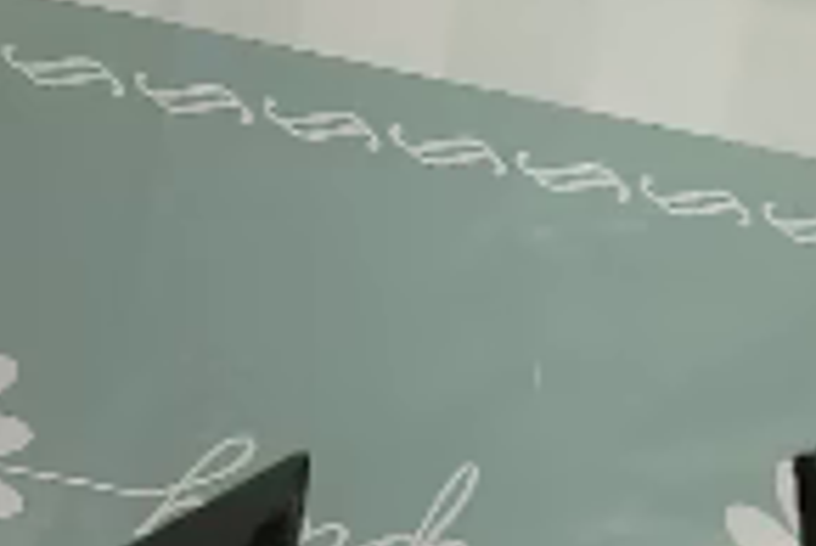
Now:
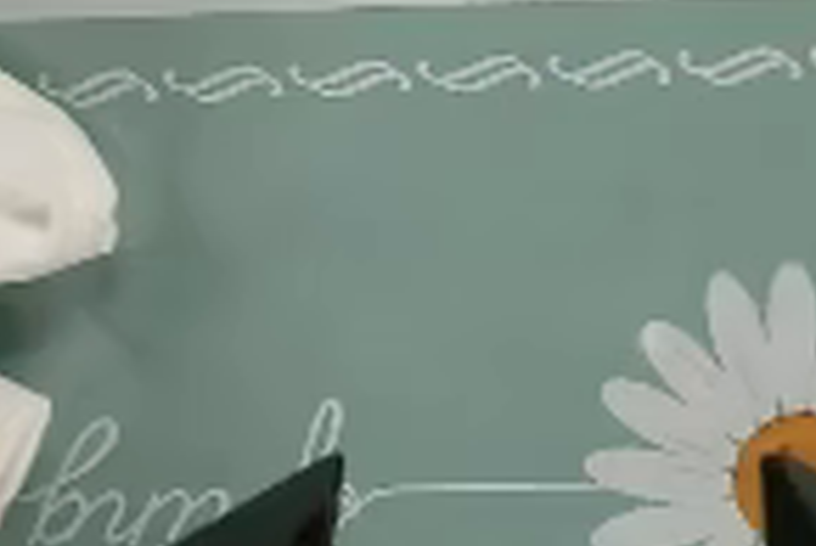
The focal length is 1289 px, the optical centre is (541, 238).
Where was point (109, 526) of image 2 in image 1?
hidden
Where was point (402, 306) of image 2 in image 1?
[563, 397]
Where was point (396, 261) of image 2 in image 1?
[569, 355]
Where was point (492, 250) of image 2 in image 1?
[660, 365]
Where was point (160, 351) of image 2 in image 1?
[321, 388]
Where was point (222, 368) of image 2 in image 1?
[377, 416]
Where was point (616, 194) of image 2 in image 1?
[787, 341]
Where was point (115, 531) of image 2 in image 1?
hidden
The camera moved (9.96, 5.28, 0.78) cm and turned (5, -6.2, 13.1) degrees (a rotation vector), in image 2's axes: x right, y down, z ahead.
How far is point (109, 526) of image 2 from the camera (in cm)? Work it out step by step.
Match in image 1: hidden, so can't triangulate
Estimated depth: about 37.3 cm
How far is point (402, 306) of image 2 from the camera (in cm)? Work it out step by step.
Match in image 1: (563, 397)
Lens distortion: small
Without the rotation = (563, 397) rotated by (-5, 6.2, -13.1) degrees = (753, 488)
Parallax in x = 753 - 402 = 351 px
Pixels from centre = 753 - 541 = 212 px
Depth = (focal length * move right - pixels from centre * move ahead) / parallax = (1289 * 9.96 - 212 * 0.78) / 351 = (12838.44 - 165.36) / 351 = 12673.08 / 351 = 36.1 cm
